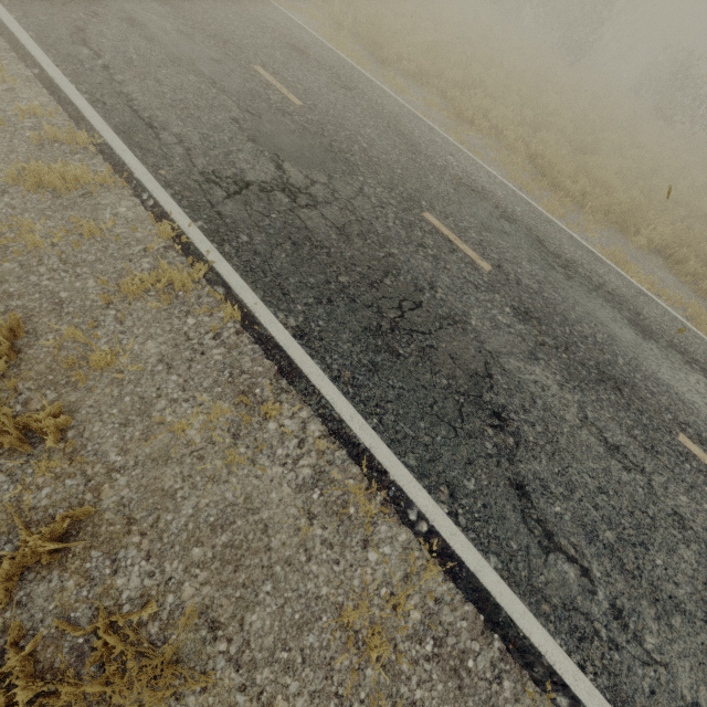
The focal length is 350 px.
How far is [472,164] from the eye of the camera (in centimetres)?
825

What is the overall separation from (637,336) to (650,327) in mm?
644

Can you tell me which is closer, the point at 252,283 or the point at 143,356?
the point at 143,356

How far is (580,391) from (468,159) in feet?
20.5

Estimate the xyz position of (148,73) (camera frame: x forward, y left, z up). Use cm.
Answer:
(602, 349, 477)

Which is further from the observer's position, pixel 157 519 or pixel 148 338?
pixel 148 338

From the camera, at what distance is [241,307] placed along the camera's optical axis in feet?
13.2

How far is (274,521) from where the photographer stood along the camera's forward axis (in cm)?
303

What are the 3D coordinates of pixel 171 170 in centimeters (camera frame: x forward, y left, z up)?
(489, 251, 253)

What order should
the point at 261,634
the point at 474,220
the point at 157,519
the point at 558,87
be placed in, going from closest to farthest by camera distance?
the point at 261,634, the point at 157,519, the point at 474,220, the point at 558,87

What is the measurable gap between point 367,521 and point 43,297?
384 cm

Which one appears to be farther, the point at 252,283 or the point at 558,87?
the point at 558,87

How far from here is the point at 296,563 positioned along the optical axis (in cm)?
291

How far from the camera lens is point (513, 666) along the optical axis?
2934 millimetres

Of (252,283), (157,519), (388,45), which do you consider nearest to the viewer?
(157,519)

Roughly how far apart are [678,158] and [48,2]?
68.2 ft

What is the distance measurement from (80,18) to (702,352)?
12875 mm

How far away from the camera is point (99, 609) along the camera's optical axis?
7.93 feet

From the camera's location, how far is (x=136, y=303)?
12.4 ft

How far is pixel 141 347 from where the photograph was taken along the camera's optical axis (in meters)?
3.54

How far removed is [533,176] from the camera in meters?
9.23

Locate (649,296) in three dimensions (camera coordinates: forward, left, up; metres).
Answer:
(7.25, -6.06, 1.17)

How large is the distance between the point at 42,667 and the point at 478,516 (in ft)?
11.2
